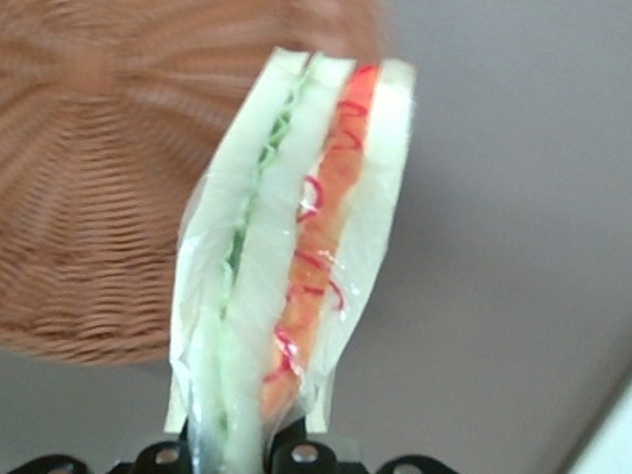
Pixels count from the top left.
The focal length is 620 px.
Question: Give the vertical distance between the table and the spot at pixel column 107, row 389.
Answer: 0.000 m.

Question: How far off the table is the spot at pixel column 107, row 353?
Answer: 0.052 m.

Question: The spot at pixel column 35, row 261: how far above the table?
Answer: 0.017 m.

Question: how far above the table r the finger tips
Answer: 0.187 m.

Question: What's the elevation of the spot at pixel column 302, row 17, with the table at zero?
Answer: 0.022 m.

